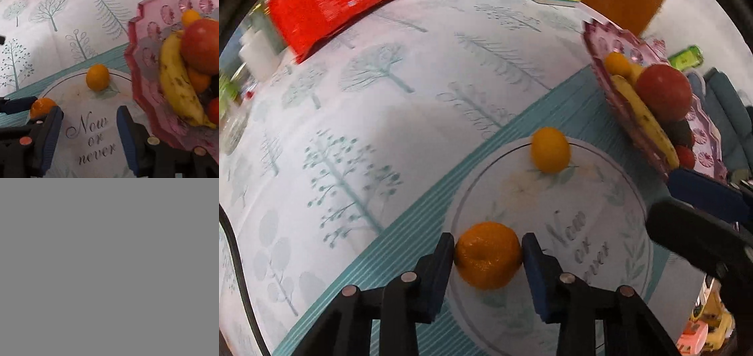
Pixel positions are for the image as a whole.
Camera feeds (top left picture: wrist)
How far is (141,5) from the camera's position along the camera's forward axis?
18.4 centimetres

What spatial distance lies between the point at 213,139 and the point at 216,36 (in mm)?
112

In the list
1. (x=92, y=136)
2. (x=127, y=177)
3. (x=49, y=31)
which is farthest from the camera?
(x=49, y=31)

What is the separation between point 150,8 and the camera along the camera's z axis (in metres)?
0.19

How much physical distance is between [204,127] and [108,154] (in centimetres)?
12.2

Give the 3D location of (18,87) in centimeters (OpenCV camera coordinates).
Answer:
(-15.2, 0.1, 24.4)

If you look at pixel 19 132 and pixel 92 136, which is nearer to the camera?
pixel 19 132

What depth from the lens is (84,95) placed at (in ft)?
0.75

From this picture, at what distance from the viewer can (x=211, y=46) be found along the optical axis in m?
0.13

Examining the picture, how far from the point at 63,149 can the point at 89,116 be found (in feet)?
0.19

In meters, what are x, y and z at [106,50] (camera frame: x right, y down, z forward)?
(-0.004, -0.060, 0.251)

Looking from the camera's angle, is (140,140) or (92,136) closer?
(140,140)

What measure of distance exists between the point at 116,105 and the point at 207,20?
153mm

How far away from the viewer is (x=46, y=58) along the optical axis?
0.848 feet

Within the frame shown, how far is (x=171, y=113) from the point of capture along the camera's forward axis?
157 mm

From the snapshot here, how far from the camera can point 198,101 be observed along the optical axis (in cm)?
15.6

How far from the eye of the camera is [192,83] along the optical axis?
17.8 cm

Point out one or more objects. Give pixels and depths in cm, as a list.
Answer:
- smaller orange (98,77): 20.7 cm
